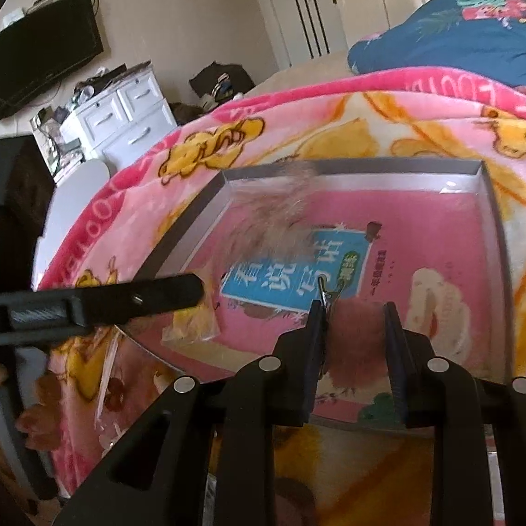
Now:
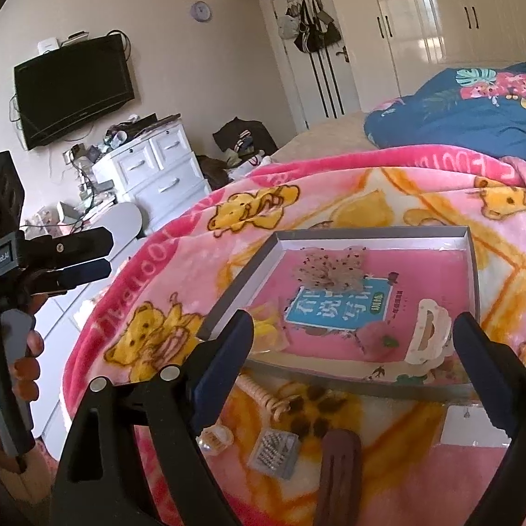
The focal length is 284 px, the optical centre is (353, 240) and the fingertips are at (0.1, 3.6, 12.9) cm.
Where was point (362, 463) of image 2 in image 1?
out of view
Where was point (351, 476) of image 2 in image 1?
out of view
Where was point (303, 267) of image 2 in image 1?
[252, 215]
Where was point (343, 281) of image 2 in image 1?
[303, 234]
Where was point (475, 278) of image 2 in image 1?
[500, 235]
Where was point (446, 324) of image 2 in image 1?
[456, 312]
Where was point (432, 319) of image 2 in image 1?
[434, 304]
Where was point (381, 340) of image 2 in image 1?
[351, 330]
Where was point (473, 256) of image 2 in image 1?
[493, 202]
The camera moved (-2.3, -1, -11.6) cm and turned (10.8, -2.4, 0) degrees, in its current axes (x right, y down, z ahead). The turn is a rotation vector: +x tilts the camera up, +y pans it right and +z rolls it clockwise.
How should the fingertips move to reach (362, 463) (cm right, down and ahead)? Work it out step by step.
Match in image 1: out of view, so can't triangulate
Estimated depth ≈ 17.8 cm
Right of the camera ≈ 0.7 cm
Down from the camera ≈ 18.0 cm
From the fingertips = (right, down, depth) − fingertips = (0.7, 18.0, 17.8) − (0.1, 3.6, 12.9) = (0.6, 14.4, 4.9) cm
Is that point where the fingertips would close? no
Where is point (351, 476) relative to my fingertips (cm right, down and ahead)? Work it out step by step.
Match in image 1: out of view, so can't triangulate
Estimated depth ≈ 16.4 cm
Right of the camera ≈ -0.2 cm
Down from the camera ≈ 18.4 cm
From the fingertips = (right, down, depth) − fingertips = (-0.2, 18.4, 16.4) − (0.1, 3.6, 12.9) = (-0.3, 14.8, 3.5) cm
Is that point where the fingertips would close? no
